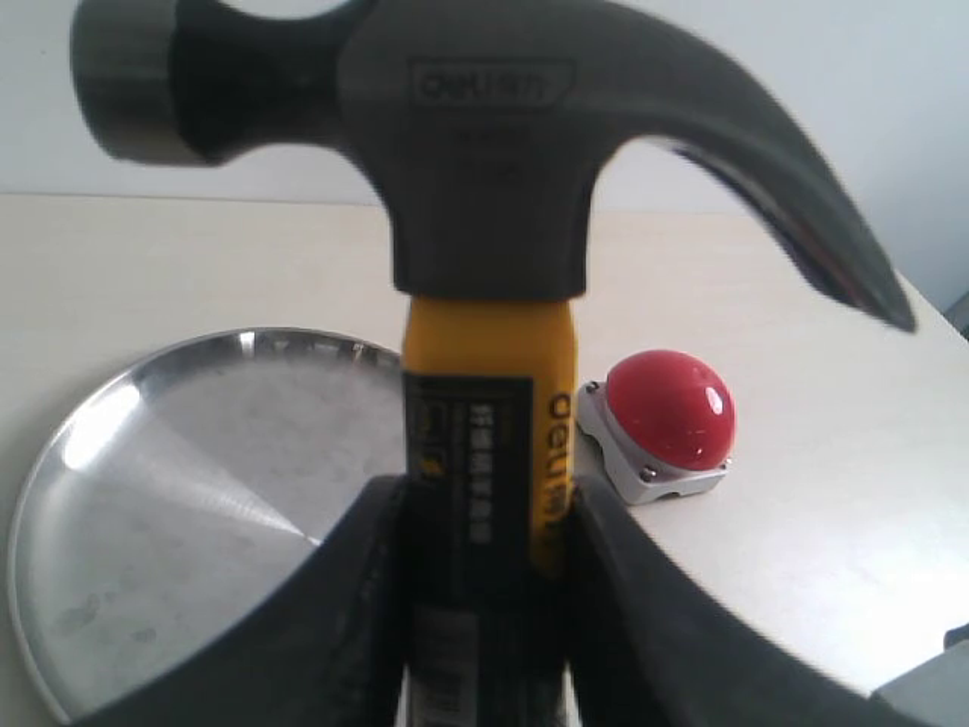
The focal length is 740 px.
Is the red button less than 4 centimetres wide? nope
The steel plate at (186, 488) doesn't move. Which way, right or left, does the red button need to travel in the image to reach it? left
